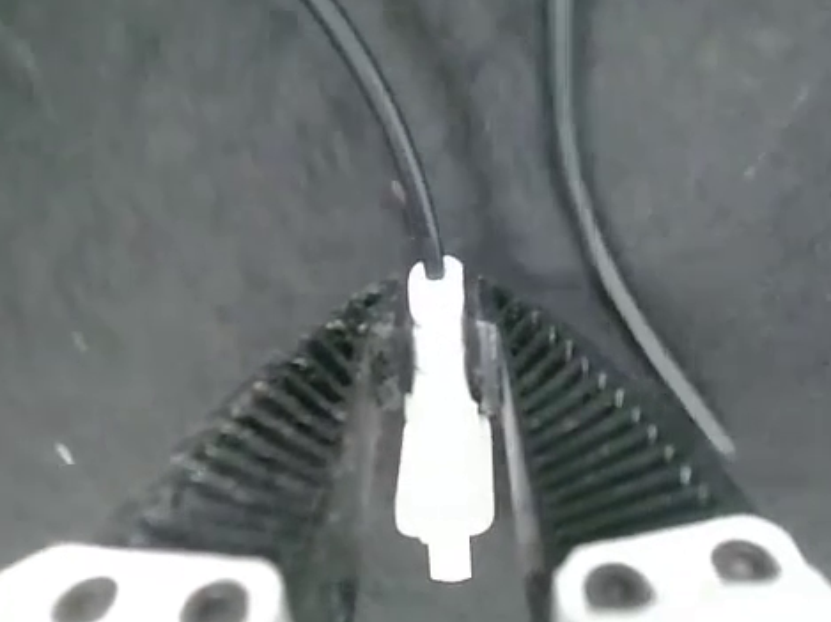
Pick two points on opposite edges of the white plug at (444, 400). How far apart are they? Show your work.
Real size ~ 4.4 cm
Edges: (444, 275), (444, 580)
Apparent size = 580 - 275 = 305 px
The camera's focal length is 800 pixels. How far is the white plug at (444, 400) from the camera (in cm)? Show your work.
Depth = focal length * real size / apparent size = 800 * 4.4 / 305 = 11.5 cm
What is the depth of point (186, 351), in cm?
13.1
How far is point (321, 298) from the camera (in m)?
0.129
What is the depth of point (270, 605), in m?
0.072
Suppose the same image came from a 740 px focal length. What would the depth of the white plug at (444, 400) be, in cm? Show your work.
Depth = focal length * real size / apparent size = 740 * 4.4 / 305 = 10.7 cm
